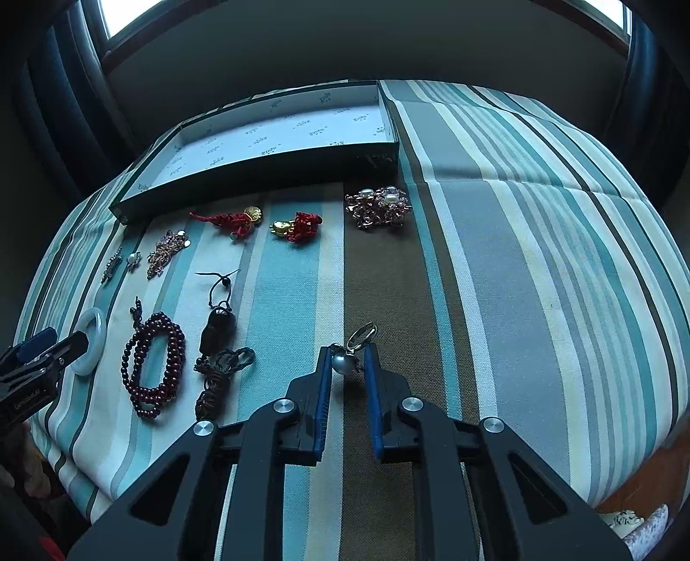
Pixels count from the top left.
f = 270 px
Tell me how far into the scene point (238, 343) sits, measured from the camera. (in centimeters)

14.4 centimeters

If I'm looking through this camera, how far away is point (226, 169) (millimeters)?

189 millimeters

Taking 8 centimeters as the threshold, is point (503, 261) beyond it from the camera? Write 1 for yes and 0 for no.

1

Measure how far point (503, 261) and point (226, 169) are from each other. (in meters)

0.223 meters

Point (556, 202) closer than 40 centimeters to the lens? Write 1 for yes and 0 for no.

1

